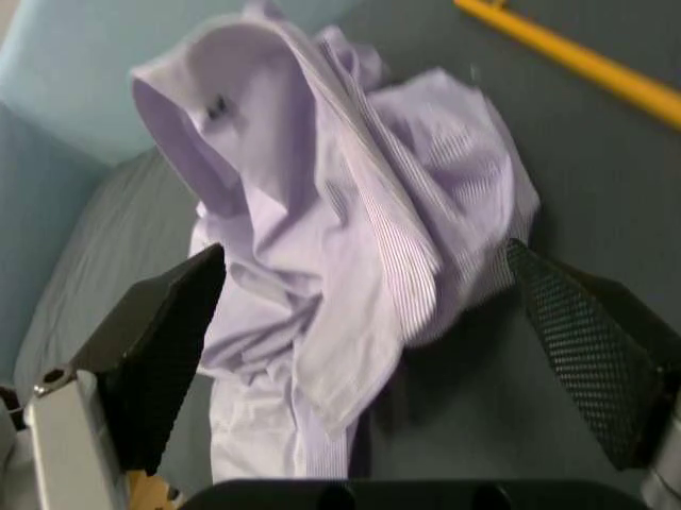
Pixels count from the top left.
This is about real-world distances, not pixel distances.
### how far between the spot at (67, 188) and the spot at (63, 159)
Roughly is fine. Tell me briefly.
Close to 76 mm.

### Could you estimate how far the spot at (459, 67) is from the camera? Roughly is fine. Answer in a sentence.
The camera is 303 mm from the spot at (459, 67).

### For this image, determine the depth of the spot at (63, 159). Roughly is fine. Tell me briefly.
Around 1224 mm.

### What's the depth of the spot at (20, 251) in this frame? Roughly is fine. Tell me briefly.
Looks like 1139 mm.

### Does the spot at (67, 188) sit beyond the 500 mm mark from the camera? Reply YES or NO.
YES

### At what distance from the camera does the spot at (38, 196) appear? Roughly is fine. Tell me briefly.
Somewhere near 1176 mm.

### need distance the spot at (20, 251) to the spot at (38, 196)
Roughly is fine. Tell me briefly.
~150 mm

